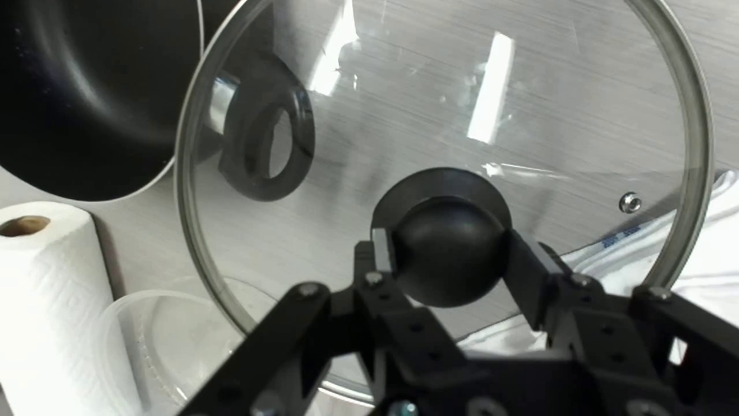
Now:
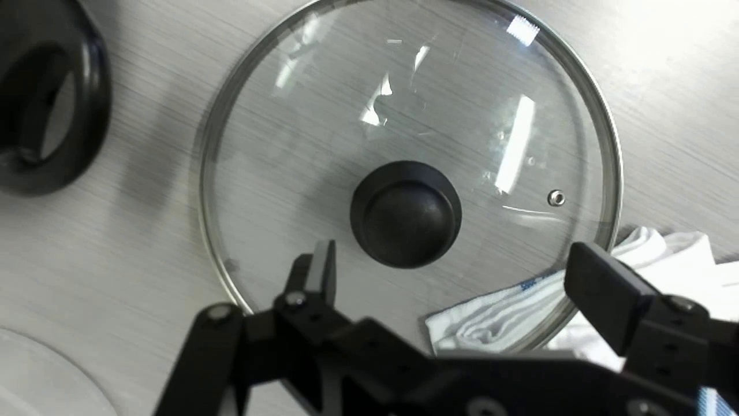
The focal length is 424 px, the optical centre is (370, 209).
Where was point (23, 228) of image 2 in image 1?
[242, 210]
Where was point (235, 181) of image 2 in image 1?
[388, 168]
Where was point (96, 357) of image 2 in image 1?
hidden
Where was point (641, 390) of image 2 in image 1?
on the gripper
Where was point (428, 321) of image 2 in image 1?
hidden
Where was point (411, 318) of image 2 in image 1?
hidden
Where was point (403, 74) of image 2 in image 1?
[532, 63]
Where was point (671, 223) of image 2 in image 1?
out of view
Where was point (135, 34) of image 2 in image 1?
[308, 60]
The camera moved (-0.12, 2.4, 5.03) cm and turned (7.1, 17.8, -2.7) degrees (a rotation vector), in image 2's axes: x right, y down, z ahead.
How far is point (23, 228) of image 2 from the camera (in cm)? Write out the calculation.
Same point in image 1: (242, 210)
Lens distortion: small
Corrected for the turn = (242, 210) rotated by (-7.1, -17.8, 2.7) degrees = (74, 257)
Parallax in x = 74 - 23 = 51 px
Pixels from centre = 74 - 370 = -296 px
Depth = (focal length · move right - pixels from centre · move ahead) / parallax = (424 · (-0.12) - (-296) · 5.03) / 51 = (-50.88 - (-1488.88)) / 51 = 1438 / 51 = 28.2 cm
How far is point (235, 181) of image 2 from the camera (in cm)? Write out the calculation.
Same point in image 1: (388, 168)
Lens distortion: small
Corrected for the turn = (388, 168) rotated by (-7.1, -17.8, 2.7) degrees = (254, 218)
Parallax in y = 218 - 181 = 37 px
Pixels from centre = 218 - 209 = 9 px
Depth = (focal length · move down - pixels from centre · move ahead) / parallax = (424 · 2.4 - 9 · 5.03) / 37 = (1017.6 - 45.27) / 37 = 972.33 / 37 = 26.3 cm
